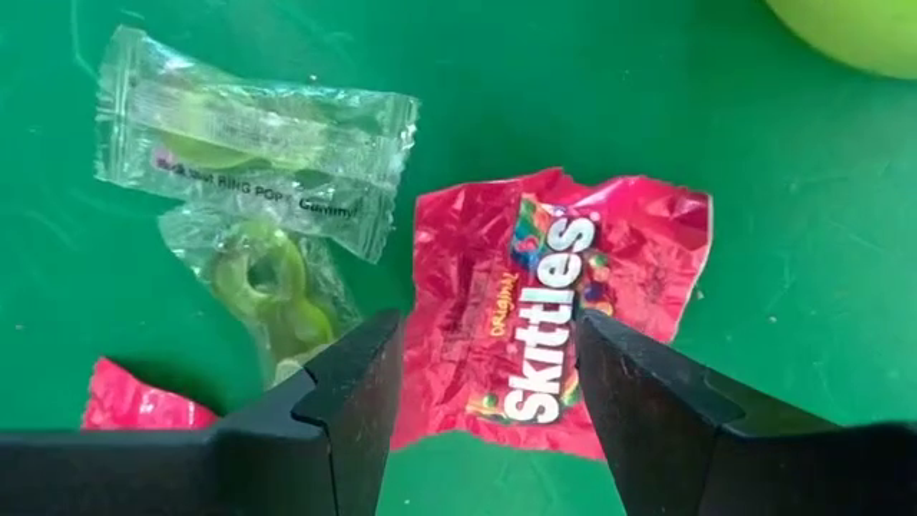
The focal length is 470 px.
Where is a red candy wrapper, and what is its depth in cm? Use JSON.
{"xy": [539, 248], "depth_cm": 11.2}
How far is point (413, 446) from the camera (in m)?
0.139
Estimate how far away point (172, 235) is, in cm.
12.7
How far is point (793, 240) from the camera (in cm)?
12.4
